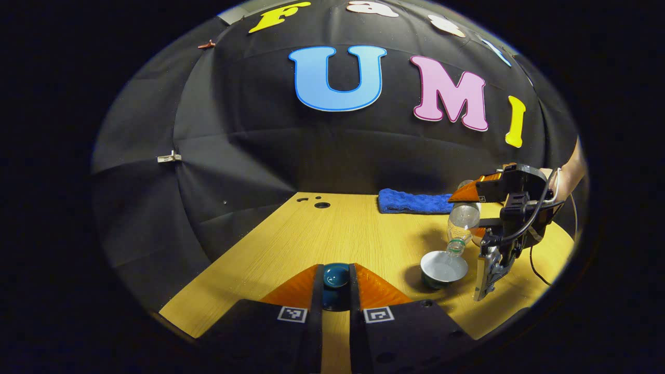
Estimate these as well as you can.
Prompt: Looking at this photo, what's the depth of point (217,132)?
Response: 51.4 centimetres.

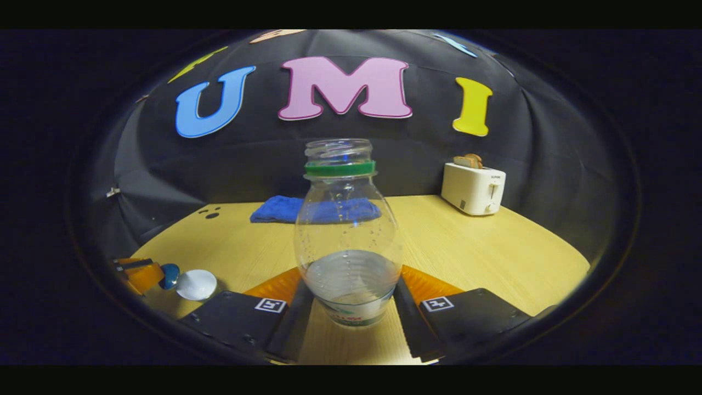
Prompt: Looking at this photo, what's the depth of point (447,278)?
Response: 21.8 centimetres.

